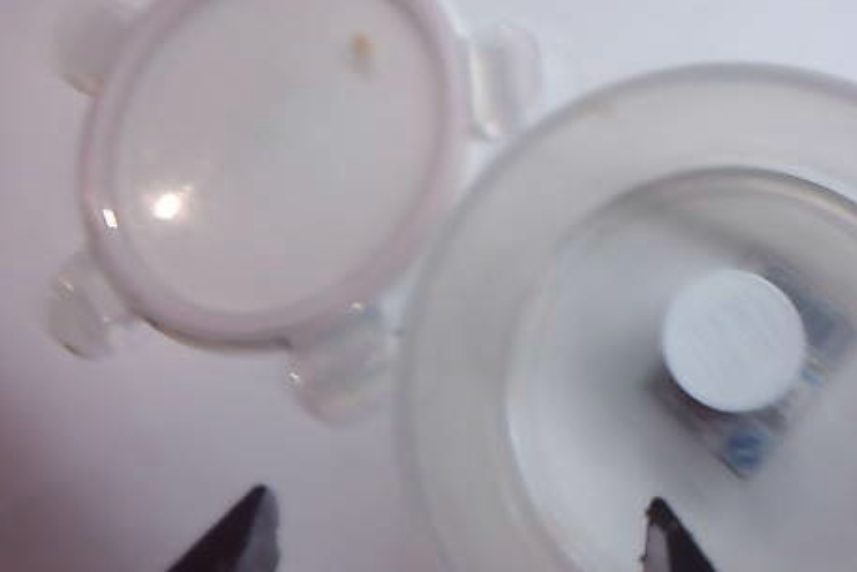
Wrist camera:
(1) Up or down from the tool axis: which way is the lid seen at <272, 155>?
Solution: Down.
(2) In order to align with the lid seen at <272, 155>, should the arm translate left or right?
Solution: Left.
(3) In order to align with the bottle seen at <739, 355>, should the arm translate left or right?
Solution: Right.
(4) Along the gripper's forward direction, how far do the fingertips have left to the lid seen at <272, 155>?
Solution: Approximately 21 cm.
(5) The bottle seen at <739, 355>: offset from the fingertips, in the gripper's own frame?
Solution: 5 cm right; 6 cm down; 9 cm forward.
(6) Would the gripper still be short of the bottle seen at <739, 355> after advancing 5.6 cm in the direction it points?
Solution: Yes.
